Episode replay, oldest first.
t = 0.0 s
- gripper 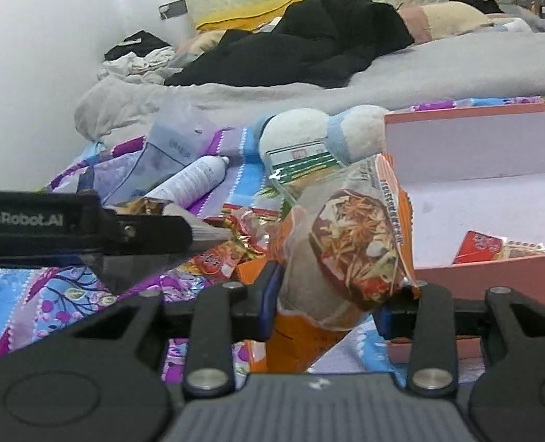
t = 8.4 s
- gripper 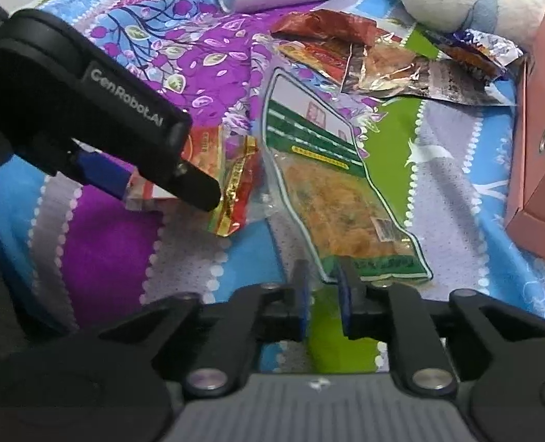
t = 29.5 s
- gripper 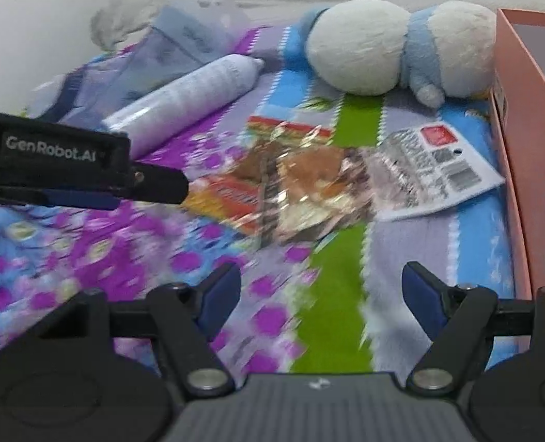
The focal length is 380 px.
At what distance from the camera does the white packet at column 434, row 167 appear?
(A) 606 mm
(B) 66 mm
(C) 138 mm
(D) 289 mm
D

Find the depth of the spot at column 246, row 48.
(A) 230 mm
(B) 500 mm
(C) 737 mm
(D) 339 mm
B

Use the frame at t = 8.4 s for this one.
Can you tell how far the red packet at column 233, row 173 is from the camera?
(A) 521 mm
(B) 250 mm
B

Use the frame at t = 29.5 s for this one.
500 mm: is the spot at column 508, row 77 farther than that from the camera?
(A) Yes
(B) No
B

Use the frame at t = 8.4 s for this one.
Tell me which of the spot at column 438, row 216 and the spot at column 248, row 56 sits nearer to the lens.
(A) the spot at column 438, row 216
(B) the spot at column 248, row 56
A

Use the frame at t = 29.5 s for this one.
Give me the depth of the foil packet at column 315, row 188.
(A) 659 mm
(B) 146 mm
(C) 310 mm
C

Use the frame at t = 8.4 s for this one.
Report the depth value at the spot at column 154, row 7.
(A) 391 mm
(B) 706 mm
A

